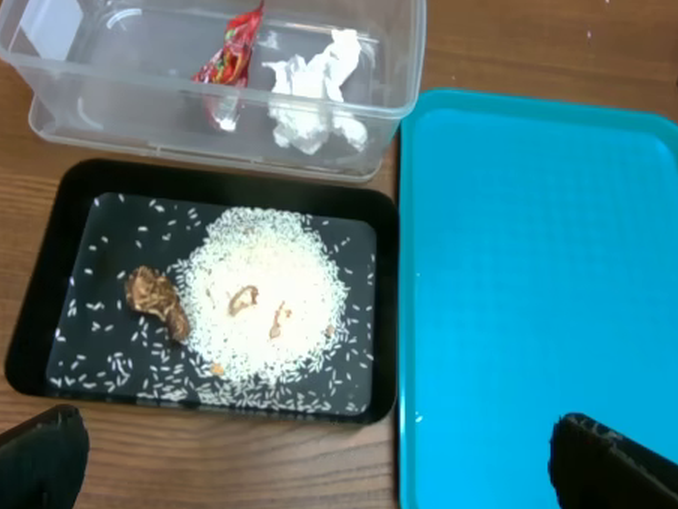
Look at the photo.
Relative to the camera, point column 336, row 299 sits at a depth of 402 millimeters.
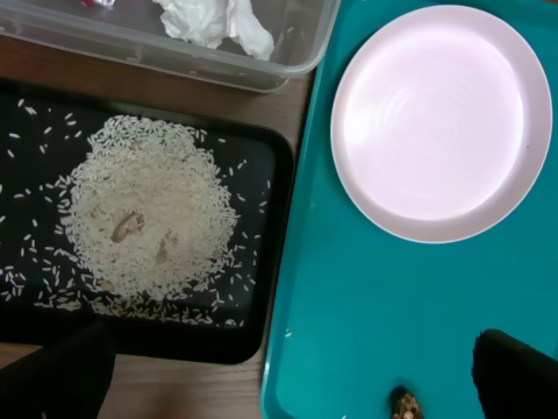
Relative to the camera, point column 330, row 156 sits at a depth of 312 millimeters.
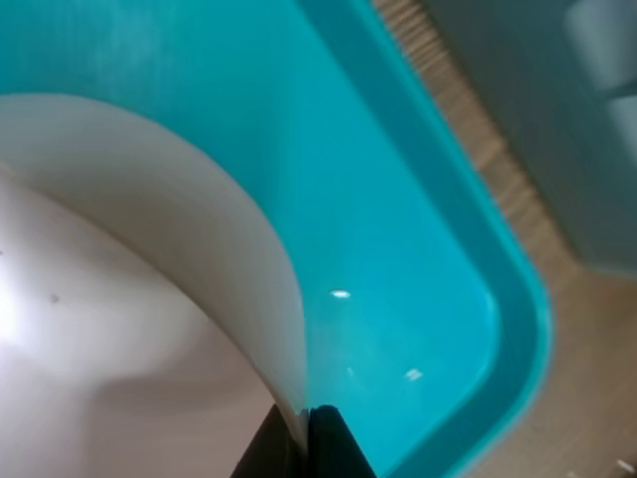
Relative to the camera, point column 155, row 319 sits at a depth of 137 millimeters.
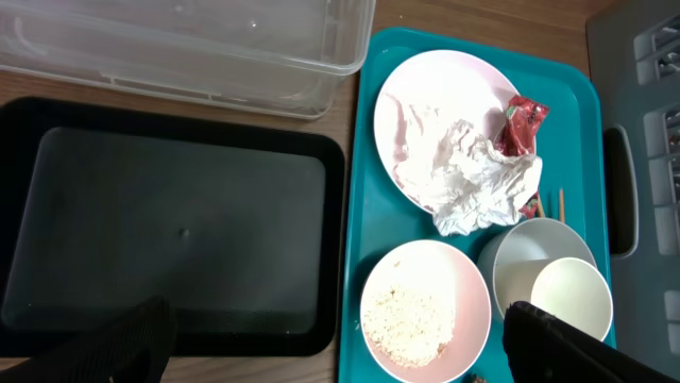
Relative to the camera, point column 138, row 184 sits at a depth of 301 millimeters.
